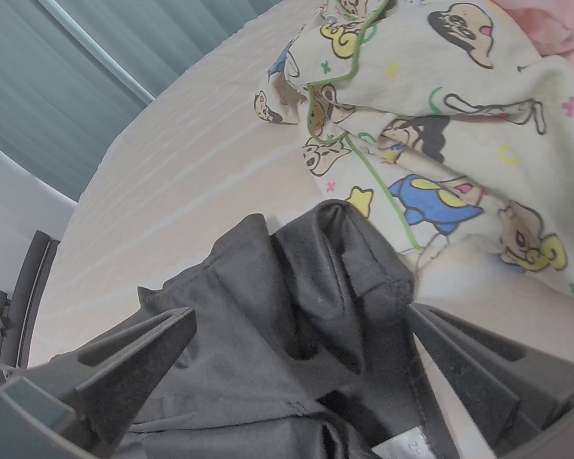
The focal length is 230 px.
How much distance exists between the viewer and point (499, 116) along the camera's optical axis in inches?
2.96

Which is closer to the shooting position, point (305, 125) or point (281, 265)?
point (281, 265)

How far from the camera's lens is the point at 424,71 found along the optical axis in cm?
8.4

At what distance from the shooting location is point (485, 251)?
0.093 metres

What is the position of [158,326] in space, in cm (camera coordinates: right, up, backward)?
(-4.6, -3.6, -7.6)

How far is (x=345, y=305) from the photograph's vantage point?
108mm

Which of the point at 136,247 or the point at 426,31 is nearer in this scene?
the point at 426,31

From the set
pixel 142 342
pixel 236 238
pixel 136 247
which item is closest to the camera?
pixel 142 342

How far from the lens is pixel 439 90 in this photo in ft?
0.269

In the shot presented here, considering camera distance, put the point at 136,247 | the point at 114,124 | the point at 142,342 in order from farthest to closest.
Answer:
the point at 114,124 → the point at 136,247 → the point at 142,342

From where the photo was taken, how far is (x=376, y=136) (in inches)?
5.01

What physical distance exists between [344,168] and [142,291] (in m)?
0.187

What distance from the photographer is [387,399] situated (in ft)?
0.296

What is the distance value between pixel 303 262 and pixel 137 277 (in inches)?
9.47

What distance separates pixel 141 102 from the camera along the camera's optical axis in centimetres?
123.7

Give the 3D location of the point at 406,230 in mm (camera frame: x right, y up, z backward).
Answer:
(59, -1, -106)

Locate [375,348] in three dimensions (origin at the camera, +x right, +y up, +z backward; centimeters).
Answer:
(4.2, -5.9, -10.3)

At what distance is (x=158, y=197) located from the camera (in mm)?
326

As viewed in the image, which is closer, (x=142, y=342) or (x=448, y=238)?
(x=142, y=342)

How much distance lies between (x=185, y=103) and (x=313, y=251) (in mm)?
600

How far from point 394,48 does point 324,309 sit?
0.447 feet

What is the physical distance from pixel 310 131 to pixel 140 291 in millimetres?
194
